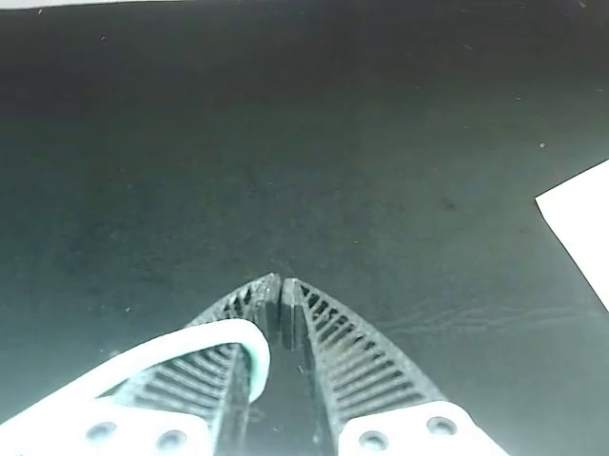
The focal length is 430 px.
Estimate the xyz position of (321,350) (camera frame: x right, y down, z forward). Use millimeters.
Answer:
(1, 29, 103)

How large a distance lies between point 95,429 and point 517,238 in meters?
0.344

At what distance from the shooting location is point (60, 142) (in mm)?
370

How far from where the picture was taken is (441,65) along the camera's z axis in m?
0.397

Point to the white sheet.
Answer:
[580,228]

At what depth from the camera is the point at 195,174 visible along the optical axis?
36.3 cm

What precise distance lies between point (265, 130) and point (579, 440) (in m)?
0.344

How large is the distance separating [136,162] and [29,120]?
0.107m

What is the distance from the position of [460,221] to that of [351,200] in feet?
0.298

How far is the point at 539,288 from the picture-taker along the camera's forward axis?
1.118ft

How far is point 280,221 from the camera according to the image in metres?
0.350

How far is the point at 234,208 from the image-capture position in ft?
1.160

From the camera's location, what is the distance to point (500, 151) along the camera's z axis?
1.223ft

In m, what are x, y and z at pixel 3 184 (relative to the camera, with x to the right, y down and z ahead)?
(-0.262, -0.036, 0.358)

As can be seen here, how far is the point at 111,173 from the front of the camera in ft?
1.188
